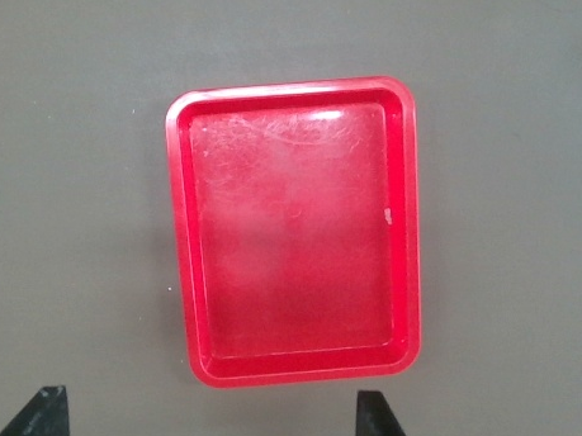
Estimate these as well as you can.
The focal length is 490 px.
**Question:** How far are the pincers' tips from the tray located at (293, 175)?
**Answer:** about 40.8 centimetres

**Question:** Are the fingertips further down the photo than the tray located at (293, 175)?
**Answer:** yes

